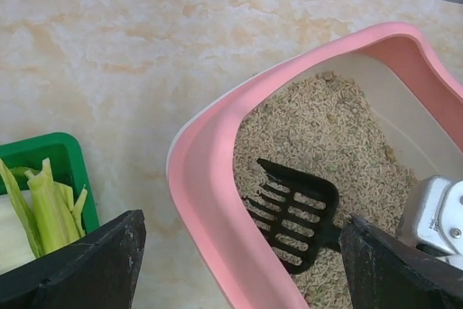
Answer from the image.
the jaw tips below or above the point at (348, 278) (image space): above
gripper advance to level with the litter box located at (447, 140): 20 cm
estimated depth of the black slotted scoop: 41 cm
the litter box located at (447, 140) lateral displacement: right: 21 cm
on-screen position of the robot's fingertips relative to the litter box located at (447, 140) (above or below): below
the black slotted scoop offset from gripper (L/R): right: 6 cm
